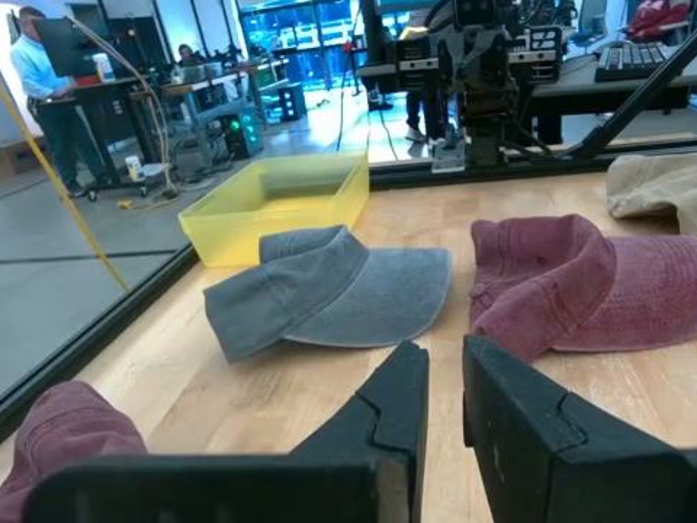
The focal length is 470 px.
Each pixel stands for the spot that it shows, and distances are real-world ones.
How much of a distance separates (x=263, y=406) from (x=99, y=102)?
4973 millimetres

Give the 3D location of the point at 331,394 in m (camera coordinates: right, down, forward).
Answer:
(-0.011, 0.094, 0.334)

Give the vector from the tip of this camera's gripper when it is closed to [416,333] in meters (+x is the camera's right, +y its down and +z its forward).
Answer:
(0.034, 0.038, 0.269)

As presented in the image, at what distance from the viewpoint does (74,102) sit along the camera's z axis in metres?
4.37

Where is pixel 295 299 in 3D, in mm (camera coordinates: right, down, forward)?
(-40, 30, 376)

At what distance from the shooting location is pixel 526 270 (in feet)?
1.28

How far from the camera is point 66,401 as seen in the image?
278mm

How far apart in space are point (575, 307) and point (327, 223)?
0.935 feet

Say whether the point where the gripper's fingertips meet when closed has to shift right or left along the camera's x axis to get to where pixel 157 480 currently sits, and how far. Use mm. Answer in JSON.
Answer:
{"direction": "left", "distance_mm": 36}

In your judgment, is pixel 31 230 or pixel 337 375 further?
pixel 31 230

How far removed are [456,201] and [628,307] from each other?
349mm

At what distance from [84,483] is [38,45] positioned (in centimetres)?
523.7

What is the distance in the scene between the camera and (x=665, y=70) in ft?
1.91

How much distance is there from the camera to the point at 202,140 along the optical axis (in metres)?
4.98

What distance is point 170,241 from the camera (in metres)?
3.38

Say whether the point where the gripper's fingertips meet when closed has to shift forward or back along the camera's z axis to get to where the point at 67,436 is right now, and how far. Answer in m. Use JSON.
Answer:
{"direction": "forward", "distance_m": 0.145}

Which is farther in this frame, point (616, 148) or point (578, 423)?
point (616, 148)

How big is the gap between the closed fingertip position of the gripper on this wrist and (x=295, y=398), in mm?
251

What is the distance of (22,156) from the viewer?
5.44 metres

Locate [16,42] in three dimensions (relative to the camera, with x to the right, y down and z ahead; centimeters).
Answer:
(-272.7, -181.0, 417.1)

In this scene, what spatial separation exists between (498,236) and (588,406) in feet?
1.17

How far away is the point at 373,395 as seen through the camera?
74 millimetres

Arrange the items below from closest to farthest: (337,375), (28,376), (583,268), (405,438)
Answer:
(405,438) → (583,268) → (337,375) → (28,376)

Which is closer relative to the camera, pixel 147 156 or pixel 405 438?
pixel 405 438

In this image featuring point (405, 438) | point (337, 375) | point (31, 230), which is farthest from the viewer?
point (31, 230)

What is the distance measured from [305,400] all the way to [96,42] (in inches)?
195.02

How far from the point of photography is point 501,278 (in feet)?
1.31
